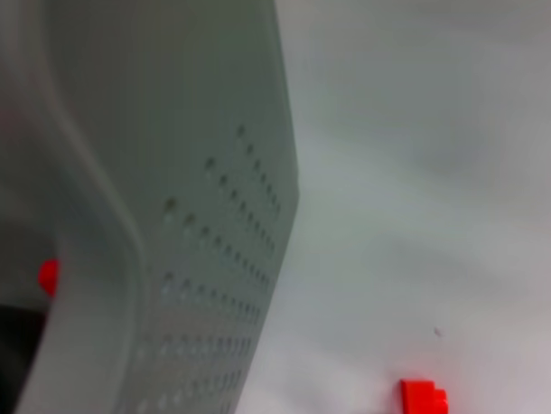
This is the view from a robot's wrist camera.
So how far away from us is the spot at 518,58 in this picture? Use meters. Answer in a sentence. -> Along the camera's viewing axis, the spot at 518,58 is 0.219 m out.
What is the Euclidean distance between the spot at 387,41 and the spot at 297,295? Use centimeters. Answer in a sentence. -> Between the spot at 387,41 and the spot at 297,295, the distance is 10.9 cm.
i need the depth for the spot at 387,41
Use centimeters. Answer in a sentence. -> Looking through the camera, the spot at 387,41 is about 22.7 cm away.
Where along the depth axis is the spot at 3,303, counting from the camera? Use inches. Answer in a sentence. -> The distance between the lens and the spot at 3,303 is 8.6 in.
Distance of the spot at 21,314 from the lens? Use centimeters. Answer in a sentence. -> The spot at 21,314 is at a depth of 18.5 cm.
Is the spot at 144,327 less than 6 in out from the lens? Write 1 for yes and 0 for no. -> 1
